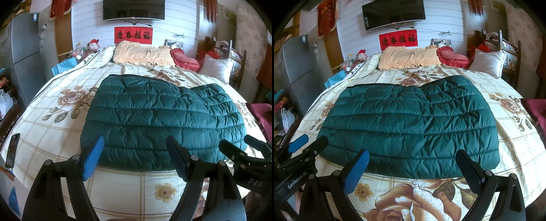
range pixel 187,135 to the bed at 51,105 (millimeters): 518
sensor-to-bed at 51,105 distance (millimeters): 365
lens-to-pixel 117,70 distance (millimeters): 682
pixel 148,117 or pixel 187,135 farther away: pixel 148,117
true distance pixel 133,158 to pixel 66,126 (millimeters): 244
